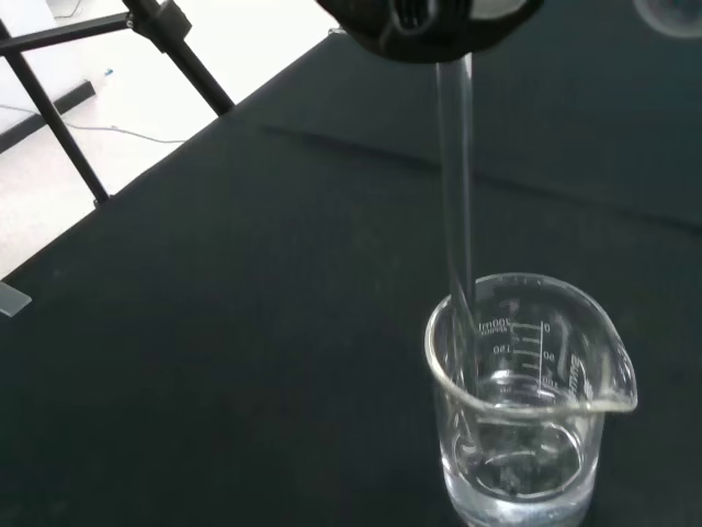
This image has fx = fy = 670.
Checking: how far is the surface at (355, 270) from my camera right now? 42.4 cm.
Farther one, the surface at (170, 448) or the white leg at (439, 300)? No white leg in view, so I can't say.
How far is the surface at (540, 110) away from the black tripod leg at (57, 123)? 69.7 cm.
